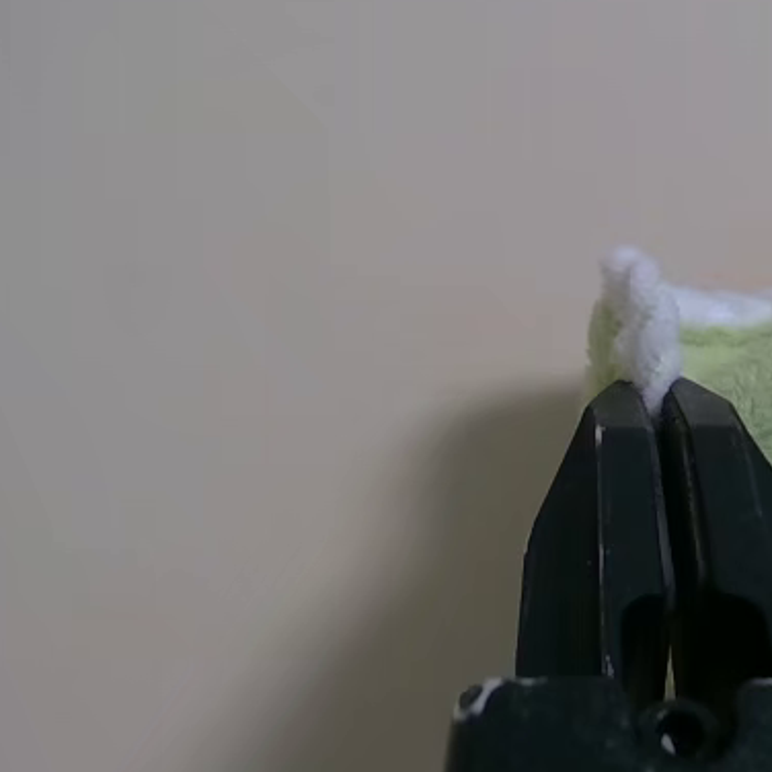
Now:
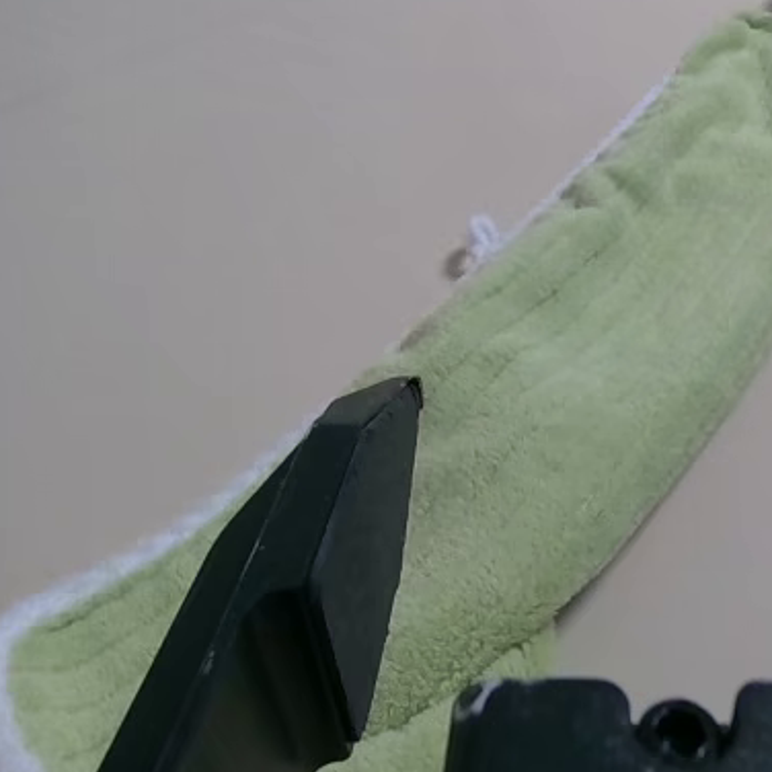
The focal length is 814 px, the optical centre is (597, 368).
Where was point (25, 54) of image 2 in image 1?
out of view
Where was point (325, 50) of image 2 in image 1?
out of view
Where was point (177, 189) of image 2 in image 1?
out of view
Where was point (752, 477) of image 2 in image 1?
out of view
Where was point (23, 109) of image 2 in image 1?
out of view
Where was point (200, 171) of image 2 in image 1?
out of view
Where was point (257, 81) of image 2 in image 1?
out of view
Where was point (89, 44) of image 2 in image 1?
out of view
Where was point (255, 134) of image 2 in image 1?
out of view
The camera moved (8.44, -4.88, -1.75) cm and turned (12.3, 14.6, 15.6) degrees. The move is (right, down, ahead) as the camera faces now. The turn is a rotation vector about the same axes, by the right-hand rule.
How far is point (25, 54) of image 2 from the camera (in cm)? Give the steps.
In image 1: out of view, so can't triangulate
Depth by eye ~ 43.6 cm
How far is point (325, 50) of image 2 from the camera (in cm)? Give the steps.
In image 1: out of view, so can't triangulate
Depth by eye ~ 44.9 cm
